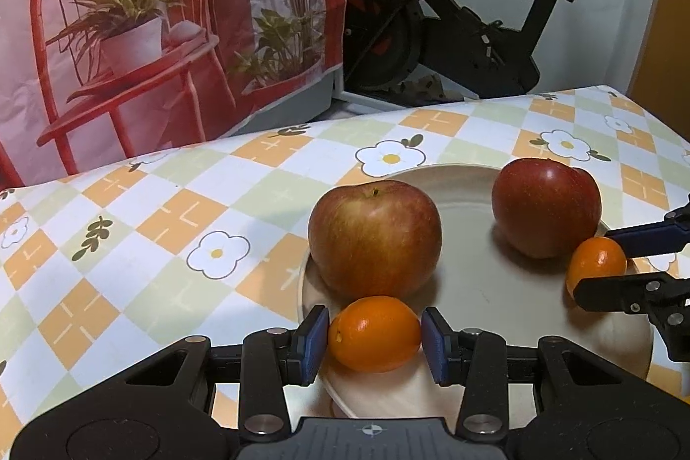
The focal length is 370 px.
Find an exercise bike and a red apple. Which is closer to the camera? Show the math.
Exercise bike: pixel (389, 36), depth ≈ 112.7 cm
Red apple: pixel (373, 235), depth ≈ 16.2 cm
Compare the depths: 16.2 < 112.7
Closer: red apple
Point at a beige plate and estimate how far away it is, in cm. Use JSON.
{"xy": [483, 285], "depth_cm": 20.6}
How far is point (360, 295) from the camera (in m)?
0.171
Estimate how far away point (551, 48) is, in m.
1.129
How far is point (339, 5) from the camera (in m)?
1.014
